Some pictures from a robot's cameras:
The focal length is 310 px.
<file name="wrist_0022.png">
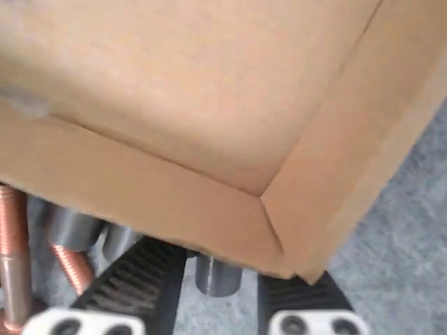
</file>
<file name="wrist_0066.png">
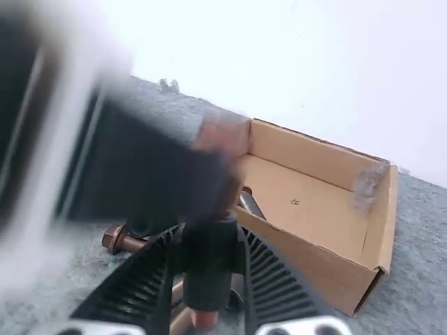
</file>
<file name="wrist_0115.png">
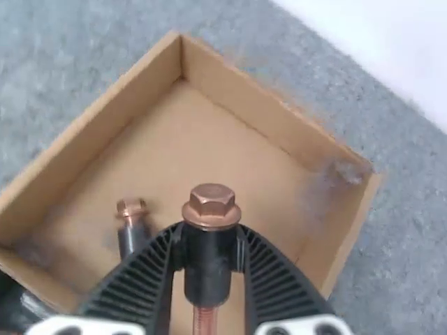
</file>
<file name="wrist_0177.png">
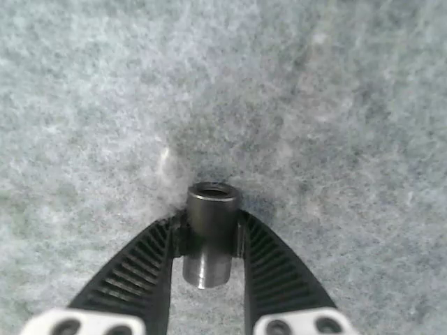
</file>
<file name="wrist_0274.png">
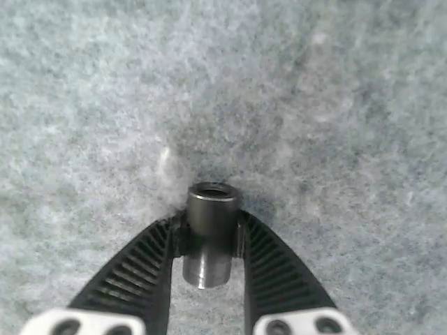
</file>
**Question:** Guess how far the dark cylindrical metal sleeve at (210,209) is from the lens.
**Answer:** 10.5 centimetres

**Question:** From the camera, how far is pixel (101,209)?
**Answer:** 12.1 centimetres

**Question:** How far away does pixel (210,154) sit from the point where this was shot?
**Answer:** 11.3 centimetres

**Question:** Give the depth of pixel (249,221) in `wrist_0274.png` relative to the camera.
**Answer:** 11.4 centimetres

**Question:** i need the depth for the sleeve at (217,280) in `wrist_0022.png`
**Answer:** 11.5 centimetres

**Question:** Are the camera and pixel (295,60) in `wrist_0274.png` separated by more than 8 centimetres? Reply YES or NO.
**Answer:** YES

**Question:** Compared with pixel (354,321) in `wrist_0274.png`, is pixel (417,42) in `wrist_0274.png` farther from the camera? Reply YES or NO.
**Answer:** NO

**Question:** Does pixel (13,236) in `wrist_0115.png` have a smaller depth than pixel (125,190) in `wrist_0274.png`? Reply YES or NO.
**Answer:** NO

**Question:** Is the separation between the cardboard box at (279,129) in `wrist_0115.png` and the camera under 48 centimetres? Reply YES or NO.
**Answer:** YES

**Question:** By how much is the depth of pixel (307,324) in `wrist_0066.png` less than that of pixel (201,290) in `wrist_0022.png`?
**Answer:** 4.4 centimetres

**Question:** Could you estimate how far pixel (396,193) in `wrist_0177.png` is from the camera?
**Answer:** 11.5 centimetres

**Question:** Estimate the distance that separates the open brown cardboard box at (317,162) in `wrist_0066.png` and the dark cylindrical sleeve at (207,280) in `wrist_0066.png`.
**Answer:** 23.0 centimetres

